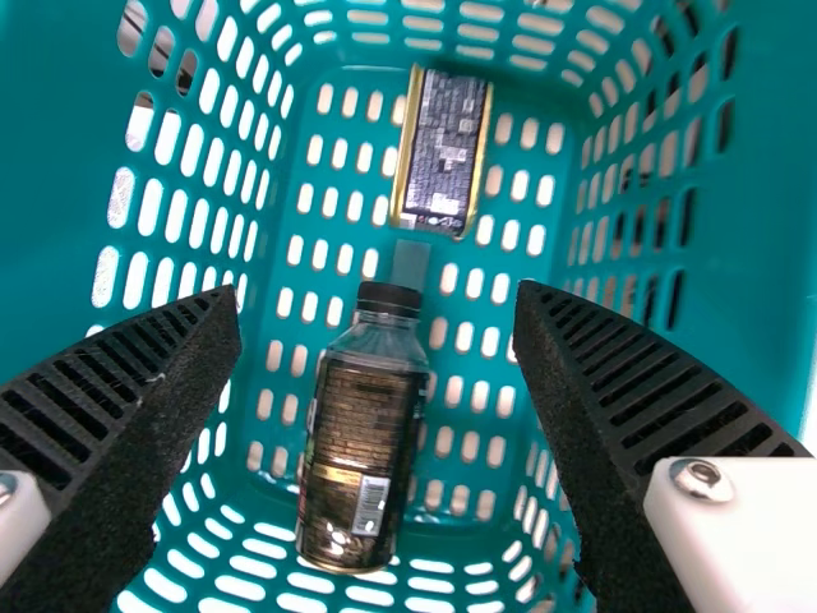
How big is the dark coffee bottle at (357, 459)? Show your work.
Actual size ~ 16.7 cm
Edge pixels: (336, 572), (390, 282)
Size in pixels = sqrt((390 - 336)**2 + (572 - 282)**2) = 295 px
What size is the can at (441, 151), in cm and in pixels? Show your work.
Actual size ~ 9.4 cm
Edge pixels: (429, 230), (454, 76)
Size in pixels = sqrt((454 - 429)**2 + (230 - 76)**2) = 156 px
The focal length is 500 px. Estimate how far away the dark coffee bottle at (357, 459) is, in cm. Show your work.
Distance = focal length * actual size / size in pixels = 500 * 16.7 / 295 = 28.3 cm
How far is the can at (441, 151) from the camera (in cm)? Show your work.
Distance = focal length * actual size / size in pixels = 500 * 9.4 / 156 = 30.1 cm
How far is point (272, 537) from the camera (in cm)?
31.4
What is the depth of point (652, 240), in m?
0.225
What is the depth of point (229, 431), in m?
0.342
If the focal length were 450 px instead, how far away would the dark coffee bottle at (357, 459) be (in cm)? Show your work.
Distance = focal length * actual size / size in pixels = 450 * 16.7 / 295 = 25.5 cm
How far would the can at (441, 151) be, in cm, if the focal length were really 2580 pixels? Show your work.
Distance = focal length * actual size / size in pixels = 2580 * 9.4 / 156 = 155.5 cm
